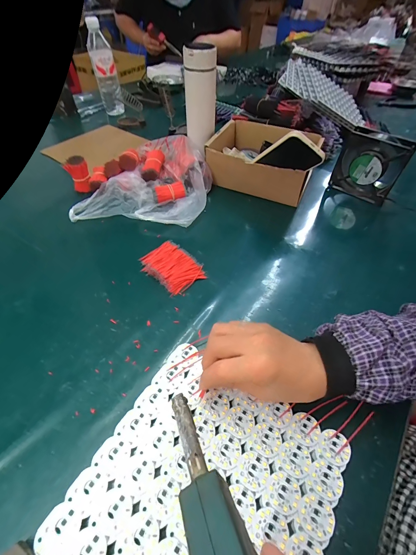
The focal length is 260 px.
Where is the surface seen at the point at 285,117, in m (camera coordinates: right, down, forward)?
(0.204, -0.422, 0.697)

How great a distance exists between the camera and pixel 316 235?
50.3cm

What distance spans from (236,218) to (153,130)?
0.47 meters

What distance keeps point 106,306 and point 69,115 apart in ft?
2.53

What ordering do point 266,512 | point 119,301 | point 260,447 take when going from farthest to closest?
1. point 119,301
2. point 260,447
3. point 266,512

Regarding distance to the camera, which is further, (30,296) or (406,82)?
(406,82)

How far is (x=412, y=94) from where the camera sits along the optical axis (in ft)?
3.43

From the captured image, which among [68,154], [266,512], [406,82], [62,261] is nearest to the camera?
[266,512]

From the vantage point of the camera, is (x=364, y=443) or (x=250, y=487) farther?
(x=364, y=443)

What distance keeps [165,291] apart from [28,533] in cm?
28.5

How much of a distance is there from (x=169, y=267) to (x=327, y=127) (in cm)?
60.4

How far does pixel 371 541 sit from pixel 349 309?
0.825 ft

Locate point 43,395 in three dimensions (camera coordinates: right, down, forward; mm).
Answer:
(-190, 137, 306)

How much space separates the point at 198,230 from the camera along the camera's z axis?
19.90 inches

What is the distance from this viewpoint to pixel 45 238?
483 mm

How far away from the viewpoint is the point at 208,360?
272mm

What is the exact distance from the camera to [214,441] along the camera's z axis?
0.27 m

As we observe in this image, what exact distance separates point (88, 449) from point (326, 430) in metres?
0.25

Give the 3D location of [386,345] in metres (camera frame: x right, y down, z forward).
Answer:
(0.178, 0.067, 0.263)

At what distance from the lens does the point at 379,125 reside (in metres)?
0.83

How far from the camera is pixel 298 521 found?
23.3 cm

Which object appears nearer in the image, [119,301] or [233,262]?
[119,301]

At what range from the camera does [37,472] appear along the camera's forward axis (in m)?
0.26
